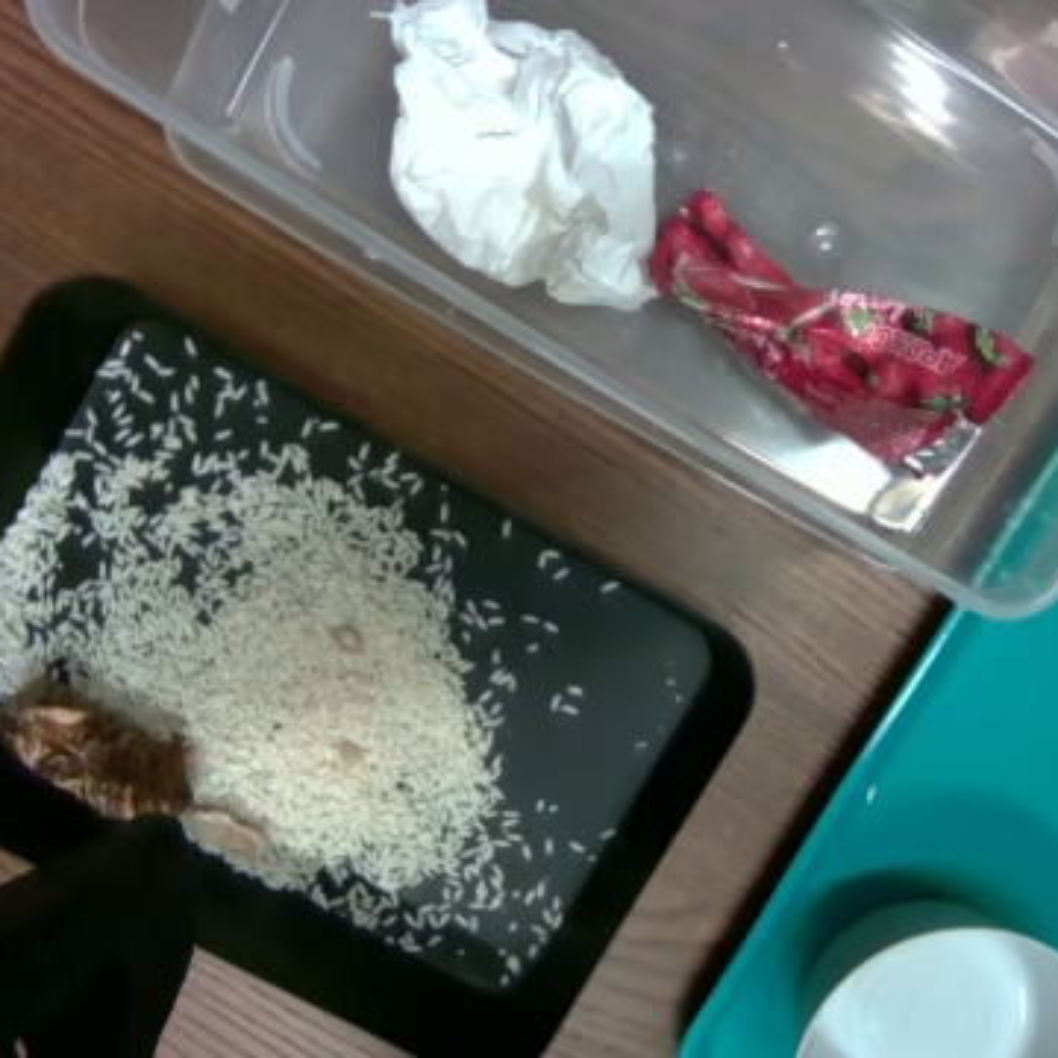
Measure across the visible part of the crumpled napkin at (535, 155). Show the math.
Physical size ≈ 8.5 cm
Opposite edges: (392, 155), (653, 155)
Size in pixels = 653 − 392 = 261 px
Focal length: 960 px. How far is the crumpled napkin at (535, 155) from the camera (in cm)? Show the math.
Depth = focal length × physical size ÷ size in pixels = 960 × 8.5 ÷ 261 = 31.3 cm
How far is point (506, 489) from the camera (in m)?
0.354
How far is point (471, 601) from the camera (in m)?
0.354
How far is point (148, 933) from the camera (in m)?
0.086
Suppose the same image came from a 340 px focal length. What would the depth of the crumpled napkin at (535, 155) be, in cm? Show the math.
Depth = focal length × physical size ÷ size in pixels = 340 × 8.5 ÷ 261 = 11.1 cm
